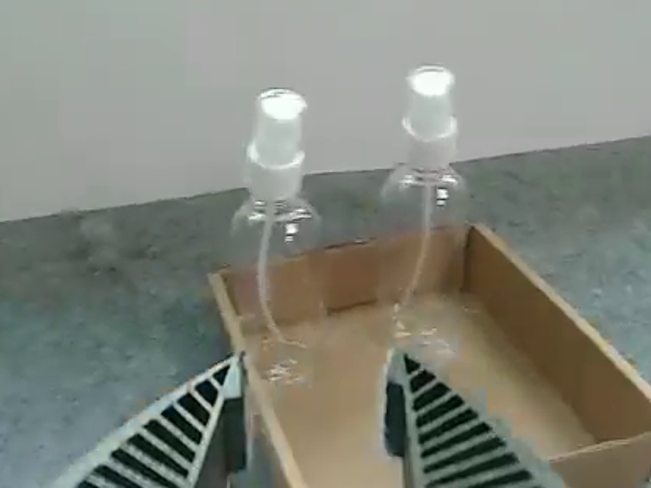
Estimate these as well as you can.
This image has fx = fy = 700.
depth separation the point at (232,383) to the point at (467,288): 28.2 centimetres
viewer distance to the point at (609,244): 45.0 centimetres
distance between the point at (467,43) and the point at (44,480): 38.0 centimetres
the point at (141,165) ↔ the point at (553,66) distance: 30.2 centimetres
